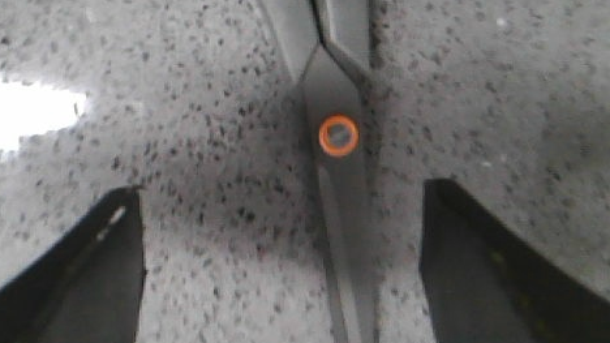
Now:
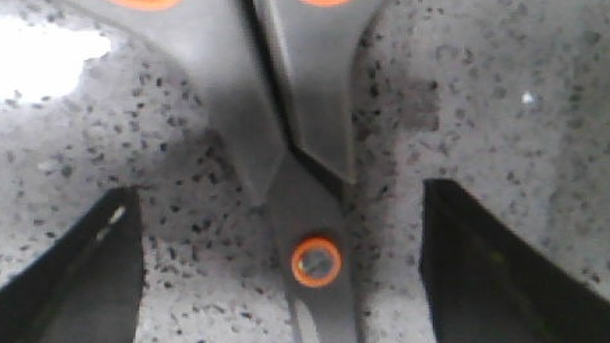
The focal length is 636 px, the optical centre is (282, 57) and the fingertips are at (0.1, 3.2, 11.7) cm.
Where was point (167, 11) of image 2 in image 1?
out of view
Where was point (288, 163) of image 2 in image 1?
[319, 53]
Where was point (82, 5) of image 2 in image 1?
out of view
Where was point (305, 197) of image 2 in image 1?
[332, 80]
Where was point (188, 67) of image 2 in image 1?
out of view
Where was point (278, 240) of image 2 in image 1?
[309, 116]
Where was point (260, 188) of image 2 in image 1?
[297, 71]
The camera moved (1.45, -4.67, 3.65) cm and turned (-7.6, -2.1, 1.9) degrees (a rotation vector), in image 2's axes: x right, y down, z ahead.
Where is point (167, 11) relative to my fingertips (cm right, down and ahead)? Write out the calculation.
In image 1: out of view, so can't triangulate
Estimated depth: about 12.2 cm
Right of the camera = (x - centre x) * depth / focal length = (167 - 282) * 12.2 / 636 = -2.2 cm
Down from the camera = (y - centre y) * depth / focal length = (11 - 57) * 12.2 / 636 = -0.9 cm
From the fingertips = (right, down, depth) - fingertips = (-2.2, -0.9, 12.2) - (0.1, 3.2, 11.7) = (-2.3, -4.1, 0.5) cm
Between the fingers? no
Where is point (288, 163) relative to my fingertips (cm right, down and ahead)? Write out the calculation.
In image 1: (319, 53)
Lens distortion: small
With the camera's turn undone = (319, 53) rotated by (7.6, 2.1, -1.9) degrees = (341, -34)
Parallax in y = -34 - 163 = -197 px
Pixels from centre = -34 - 57 = -91 px
Depth = (focal length * move down - pixels from centre * move ahead) / parallax = (636 * (-4.67) - (-91) * 3.65) / (-197) = (-2970.12 - (-332.15)) / (-197) = -2637.97 / (-197) = 13.4 cm
Right of the camera = (x - centre x) * depth / focal length = (288 - 282) * 13.4 / 636 = 0.1 cm
Down from the camera = (y - centre y) * depth / focal length = (163 - 57) * 13.4 / 636 = 2.2 cm
From the fingertips = (right, down, depth) - fingertips = (0.1, 2.2, 13.4) - (0.1, 3.2, 11.7) = (0.0, -1.0, 1.7) cm
Between the fingers? no
